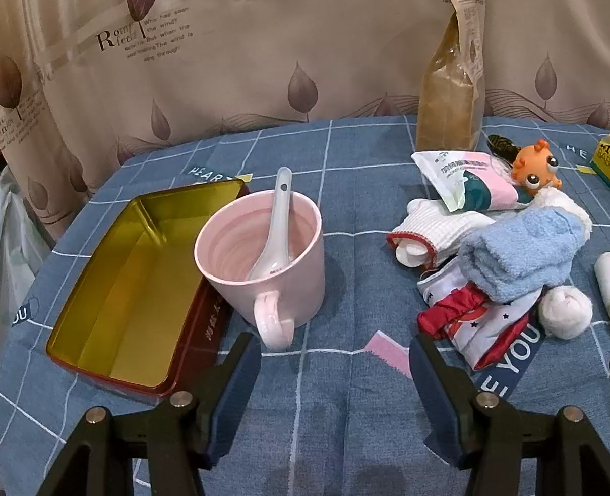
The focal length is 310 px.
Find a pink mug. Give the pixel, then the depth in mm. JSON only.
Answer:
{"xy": [306, 286], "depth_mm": 210}

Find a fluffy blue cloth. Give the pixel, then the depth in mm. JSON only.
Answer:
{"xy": [521, 255], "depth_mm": 176}

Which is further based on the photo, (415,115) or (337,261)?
(415,115)

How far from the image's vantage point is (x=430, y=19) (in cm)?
34.8

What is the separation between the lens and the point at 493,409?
0.062 m

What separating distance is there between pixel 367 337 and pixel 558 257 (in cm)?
16.6

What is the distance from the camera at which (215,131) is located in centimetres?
54.7

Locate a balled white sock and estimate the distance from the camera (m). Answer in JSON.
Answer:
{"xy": [566, 310], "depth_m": 0.163}

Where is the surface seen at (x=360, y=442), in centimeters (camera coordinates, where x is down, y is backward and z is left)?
(12.3, -16.6, -3.2)

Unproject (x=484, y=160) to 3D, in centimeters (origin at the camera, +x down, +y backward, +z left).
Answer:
(-9.5, -28.0, -18.9)

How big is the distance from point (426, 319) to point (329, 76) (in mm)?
423

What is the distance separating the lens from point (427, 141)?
351mm

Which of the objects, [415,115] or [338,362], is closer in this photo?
[338,362]

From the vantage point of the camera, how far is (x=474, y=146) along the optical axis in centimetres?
34.6

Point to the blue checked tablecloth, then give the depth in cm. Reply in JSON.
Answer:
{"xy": [340, 411], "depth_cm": 18.3}

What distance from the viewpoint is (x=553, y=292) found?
7.15 inches

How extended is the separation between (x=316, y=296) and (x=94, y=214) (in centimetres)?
45.1

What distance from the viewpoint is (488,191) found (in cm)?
25.7

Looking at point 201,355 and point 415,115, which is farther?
point 415,115

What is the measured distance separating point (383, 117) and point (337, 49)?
14.0 centimetres

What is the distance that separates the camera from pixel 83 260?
14.80 inches

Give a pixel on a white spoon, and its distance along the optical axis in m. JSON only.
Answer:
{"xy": [277, 219], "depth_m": 0.244}

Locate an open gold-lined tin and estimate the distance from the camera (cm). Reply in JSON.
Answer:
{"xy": [128, 290], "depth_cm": 31.5}
